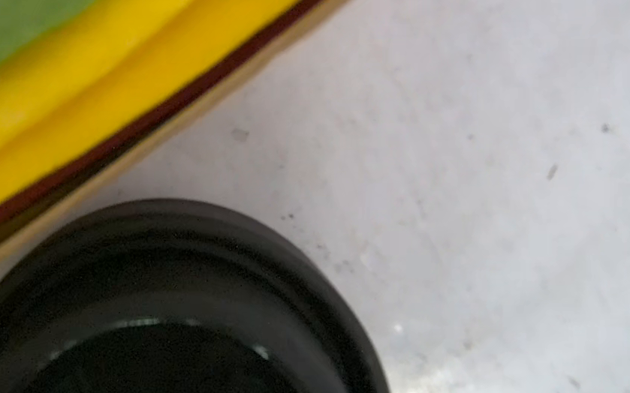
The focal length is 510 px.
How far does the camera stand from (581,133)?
122mm

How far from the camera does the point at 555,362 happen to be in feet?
0.42

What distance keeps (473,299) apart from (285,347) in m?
0.05

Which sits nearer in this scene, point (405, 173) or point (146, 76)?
point (146, 76)

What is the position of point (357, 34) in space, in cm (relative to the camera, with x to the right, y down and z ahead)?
(0.7, -3.1, 10.9)

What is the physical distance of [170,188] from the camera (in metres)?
0.10

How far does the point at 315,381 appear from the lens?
84mm

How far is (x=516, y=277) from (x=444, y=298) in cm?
1.5

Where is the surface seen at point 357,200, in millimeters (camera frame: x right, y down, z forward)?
(7, 1, 114)

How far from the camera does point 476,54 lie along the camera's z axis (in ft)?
0.38

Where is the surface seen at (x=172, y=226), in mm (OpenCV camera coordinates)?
(-27, 5, 92)

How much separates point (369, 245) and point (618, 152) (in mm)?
51

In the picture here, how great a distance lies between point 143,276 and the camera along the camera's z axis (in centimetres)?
8.3

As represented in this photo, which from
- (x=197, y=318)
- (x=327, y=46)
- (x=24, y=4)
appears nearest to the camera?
(x=24, y=4)

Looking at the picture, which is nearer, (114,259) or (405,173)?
(114,259)

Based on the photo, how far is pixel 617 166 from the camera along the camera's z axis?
125 millimetres

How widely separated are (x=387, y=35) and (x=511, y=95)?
2.7cm

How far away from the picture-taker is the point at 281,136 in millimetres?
108

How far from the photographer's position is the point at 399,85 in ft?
0.37

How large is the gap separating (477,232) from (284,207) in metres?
0.04

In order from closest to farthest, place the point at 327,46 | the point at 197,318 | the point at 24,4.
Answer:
the point at 24,4 → the point at 197,318 → the point at 327,46

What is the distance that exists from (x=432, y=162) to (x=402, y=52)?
0.86 inches

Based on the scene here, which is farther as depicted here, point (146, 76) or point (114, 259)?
point (114, 259)
